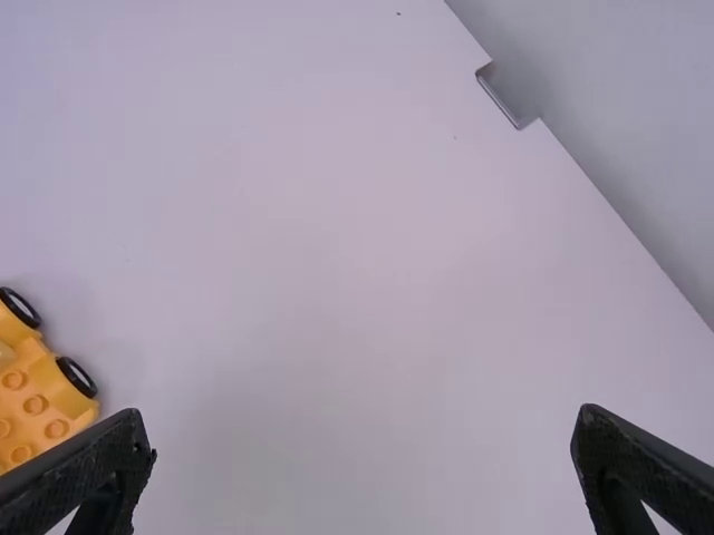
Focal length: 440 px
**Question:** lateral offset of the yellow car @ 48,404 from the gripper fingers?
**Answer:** 153 mm left, roughly.

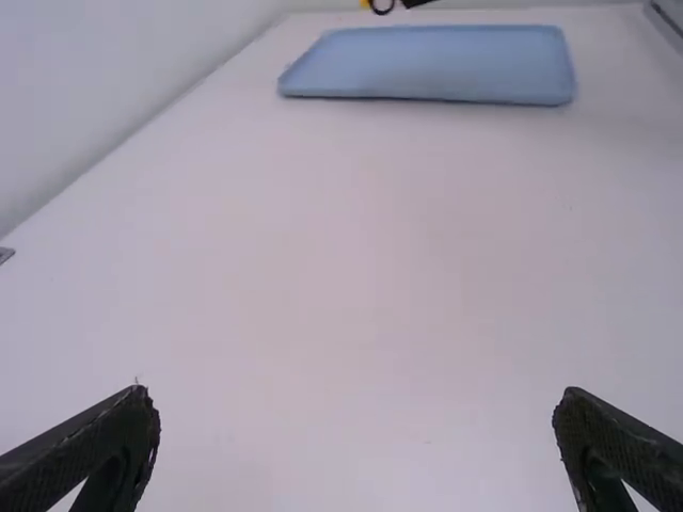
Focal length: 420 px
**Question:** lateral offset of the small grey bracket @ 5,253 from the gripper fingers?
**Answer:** 303 mm left, roughly.

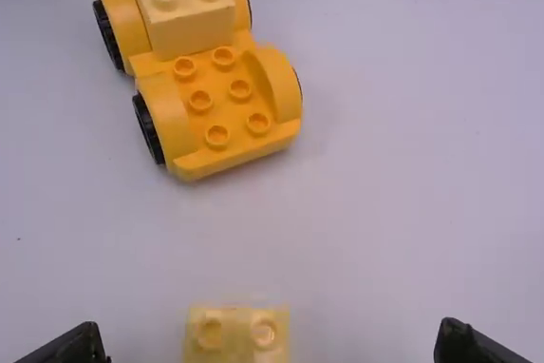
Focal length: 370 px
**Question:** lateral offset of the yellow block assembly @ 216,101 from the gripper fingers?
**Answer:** 20 mm left, roughly.

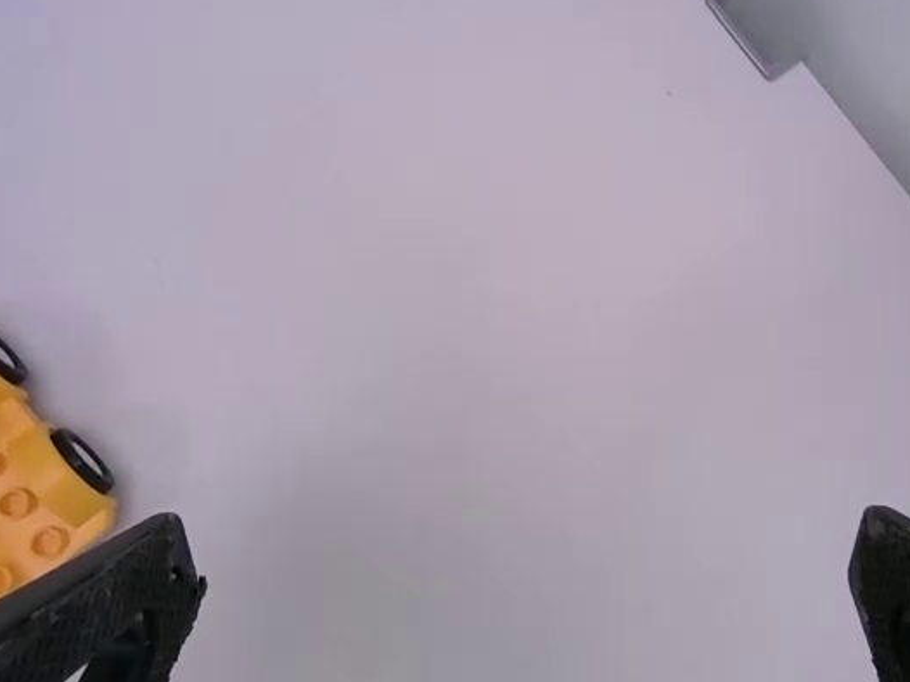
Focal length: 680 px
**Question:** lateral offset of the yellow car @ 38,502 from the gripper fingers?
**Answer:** 153 mm left, roughly.

